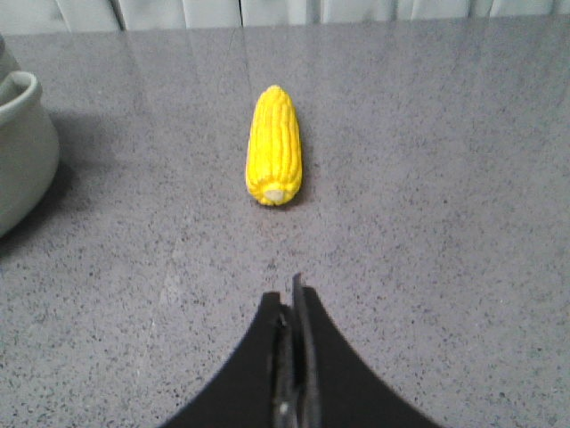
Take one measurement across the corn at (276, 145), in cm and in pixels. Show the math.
Physical size ≈ 4.8 cm
Endpoints: (248, 145), (300, 145)
Apparent size = 300 - 248 = 52 px
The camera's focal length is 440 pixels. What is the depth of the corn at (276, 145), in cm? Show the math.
Depth = focal length × physical size / apparent size = 440 × 4.8 / 52 = 40.6 cm
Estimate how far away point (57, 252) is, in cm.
37.7
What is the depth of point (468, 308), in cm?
31.8
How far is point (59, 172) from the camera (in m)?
0.46
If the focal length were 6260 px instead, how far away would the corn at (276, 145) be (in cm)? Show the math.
Depth = focal length × physical size / apparent size = 6260 × 4.8 / 52 = 577.8 cm
